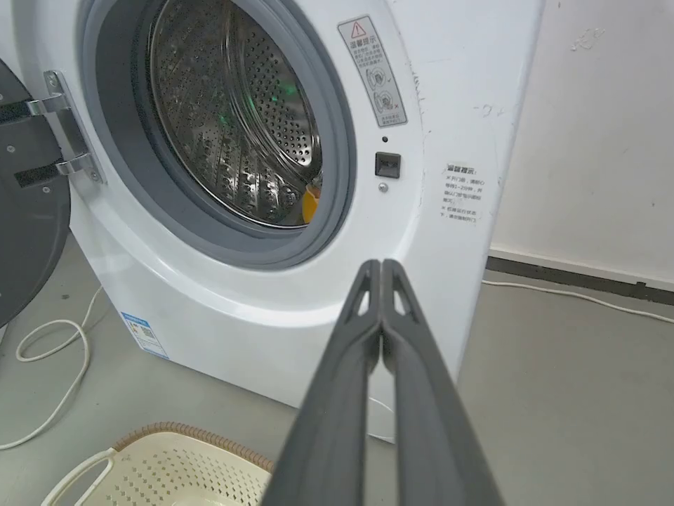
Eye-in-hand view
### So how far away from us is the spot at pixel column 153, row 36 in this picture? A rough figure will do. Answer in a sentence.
The spot at pixel column 153, row 36 lies at roughly 0.43 m from the camera.

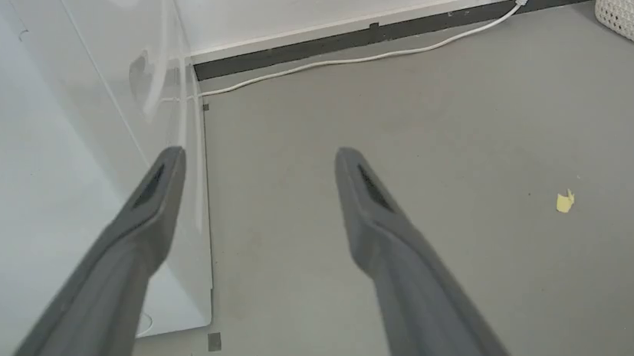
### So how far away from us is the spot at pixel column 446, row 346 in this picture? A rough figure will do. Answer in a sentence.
The spot at pixel column 446, row 346 lies at roughly 0.07 m from the camera.

